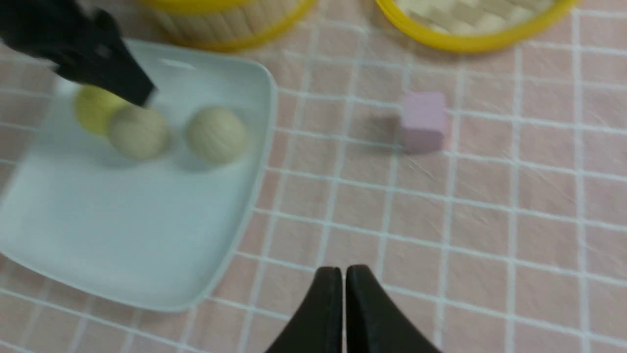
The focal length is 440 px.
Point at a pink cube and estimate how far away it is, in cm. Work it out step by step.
Location: (423, 118)
Endpoints: (424, 92), (424, 152)
Apparent size = 152 - 92 = 60 px
Physical size ≈ 5.0 cm
Distance from the camera = focal length · physical size / apparent size = 440 · 5.0 / 60 = 36.7 cm
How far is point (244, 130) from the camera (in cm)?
40.6
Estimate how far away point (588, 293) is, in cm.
32.0
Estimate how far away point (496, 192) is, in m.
0.36
